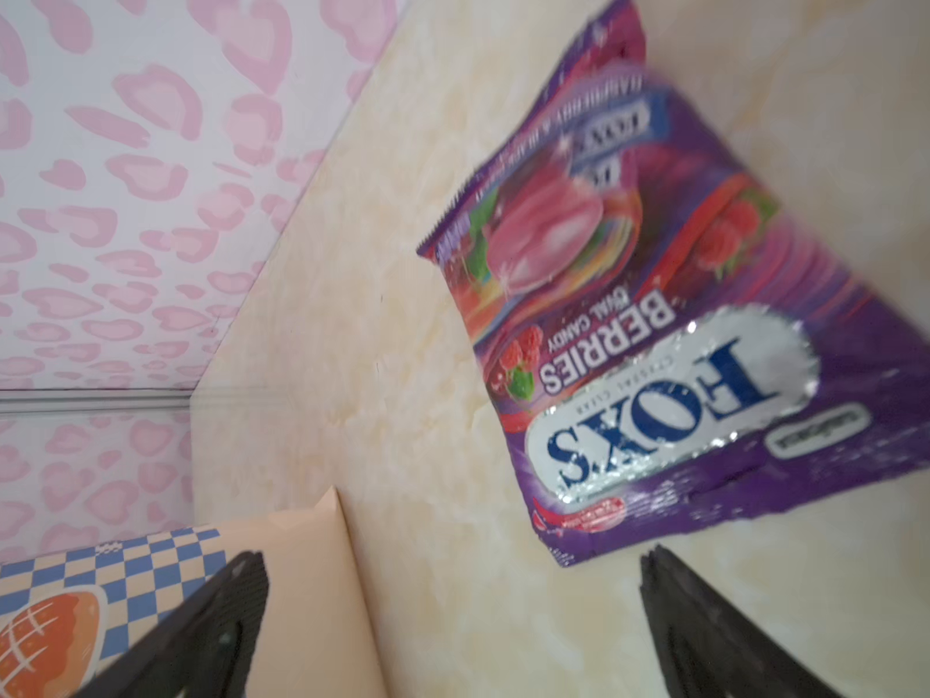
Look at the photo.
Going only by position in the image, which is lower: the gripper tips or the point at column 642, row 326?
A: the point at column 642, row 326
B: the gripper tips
B
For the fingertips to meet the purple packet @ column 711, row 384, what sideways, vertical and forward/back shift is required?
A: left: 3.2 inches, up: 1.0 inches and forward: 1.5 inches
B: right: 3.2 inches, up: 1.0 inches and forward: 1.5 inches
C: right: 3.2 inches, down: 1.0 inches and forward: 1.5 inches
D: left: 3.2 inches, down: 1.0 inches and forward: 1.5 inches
B
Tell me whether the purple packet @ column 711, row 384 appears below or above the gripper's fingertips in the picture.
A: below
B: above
B
